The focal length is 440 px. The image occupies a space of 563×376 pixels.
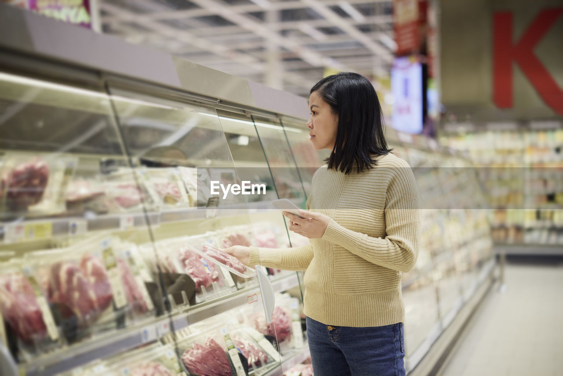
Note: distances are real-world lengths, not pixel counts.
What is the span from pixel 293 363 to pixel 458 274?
3.36m

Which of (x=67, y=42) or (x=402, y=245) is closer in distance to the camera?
(x=67, y=42)

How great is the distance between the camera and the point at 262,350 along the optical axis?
78.4 inches

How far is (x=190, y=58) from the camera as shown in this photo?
52.9ft

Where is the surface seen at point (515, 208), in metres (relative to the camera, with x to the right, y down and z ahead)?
(4.91, 0.42, 9.29)

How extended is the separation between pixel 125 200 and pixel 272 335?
0.86 metres

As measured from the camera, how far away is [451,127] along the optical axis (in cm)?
953

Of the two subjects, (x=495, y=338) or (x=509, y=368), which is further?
(x=495, y=338)

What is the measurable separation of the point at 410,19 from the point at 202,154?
7.58 meters

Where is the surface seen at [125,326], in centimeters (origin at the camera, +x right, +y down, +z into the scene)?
(-51, 45, 144)

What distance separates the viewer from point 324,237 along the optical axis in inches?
60.1

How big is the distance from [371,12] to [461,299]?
374 inches

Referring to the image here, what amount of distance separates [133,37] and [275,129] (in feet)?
41.2

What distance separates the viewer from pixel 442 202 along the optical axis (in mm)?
5051

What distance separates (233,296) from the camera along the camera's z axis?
1896 millimetres

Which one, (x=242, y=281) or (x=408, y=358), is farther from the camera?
(x=408, y=358)

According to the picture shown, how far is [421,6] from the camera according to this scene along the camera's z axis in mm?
9352

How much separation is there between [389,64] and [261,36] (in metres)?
6.21

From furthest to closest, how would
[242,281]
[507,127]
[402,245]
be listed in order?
[507,127] → [242,281] → [402,245]

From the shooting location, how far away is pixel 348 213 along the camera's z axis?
5.38 feet

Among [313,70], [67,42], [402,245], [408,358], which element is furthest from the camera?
[313,70]

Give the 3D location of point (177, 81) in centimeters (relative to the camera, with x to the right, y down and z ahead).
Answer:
(-39, -40, 168)

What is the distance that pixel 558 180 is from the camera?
29.5ft
